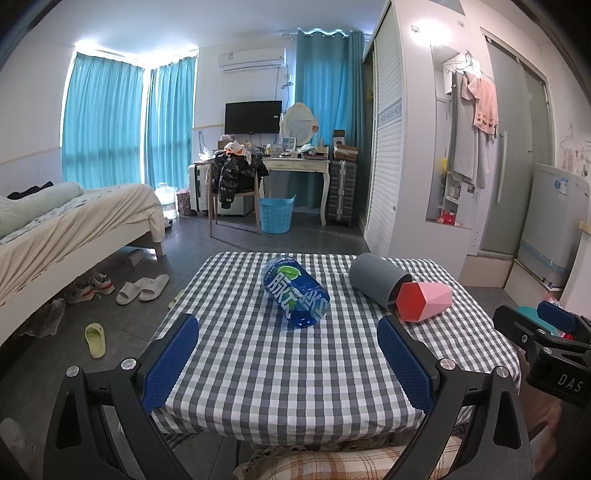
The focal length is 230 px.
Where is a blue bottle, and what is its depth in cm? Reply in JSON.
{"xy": [302, 299], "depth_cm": 28.9}
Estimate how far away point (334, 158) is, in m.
2.293
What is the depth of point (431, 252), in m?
1.230
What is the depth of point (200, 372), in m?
0.230
